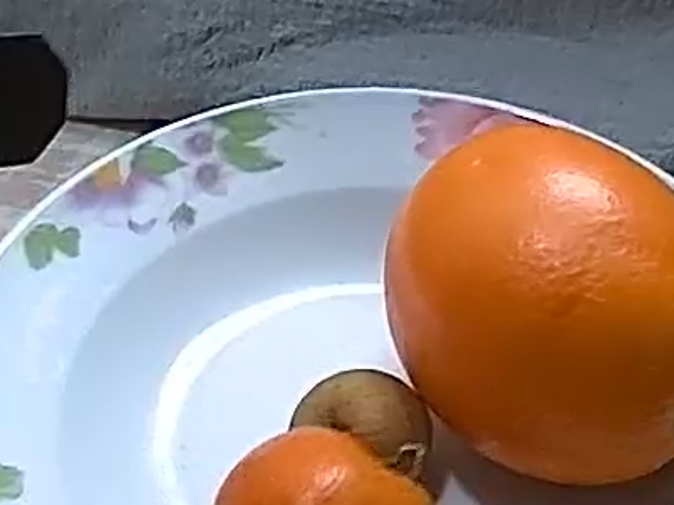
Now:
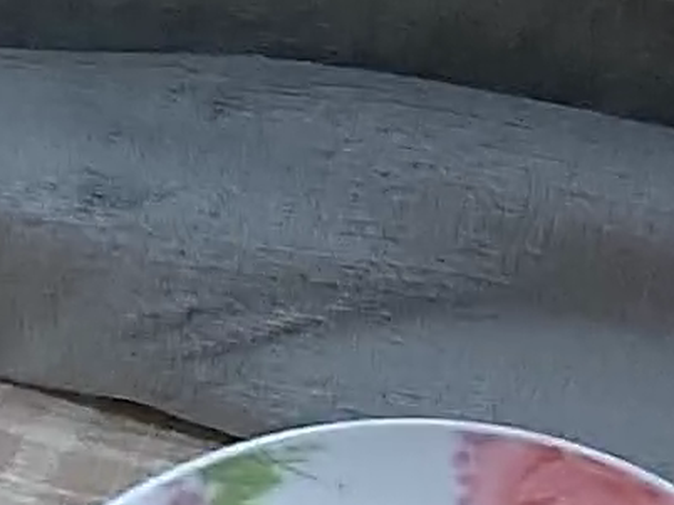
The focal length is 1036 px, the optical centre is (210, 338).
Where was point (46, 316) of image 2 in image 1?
[98, 48]
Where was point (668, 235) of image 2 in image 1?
out of view
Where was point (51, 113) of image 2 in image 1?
out of view
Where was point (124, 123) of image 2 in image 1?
out of view
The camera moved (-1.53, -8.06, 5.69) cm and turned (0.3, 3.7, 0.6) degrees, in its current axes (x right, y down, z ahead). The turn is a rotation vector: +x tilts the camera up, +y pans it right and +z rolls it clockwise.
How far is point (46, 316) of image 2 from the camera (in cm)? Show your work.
Match in image 1: (98, 48)
Lens distortion: too large to triangulate
Depth by eye ≈ 24.6 cm
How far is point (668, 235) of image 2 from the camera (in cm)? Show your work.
Match in image 1: out of view, so can't triangulate
Depth by eye ≈ 20.2 cm
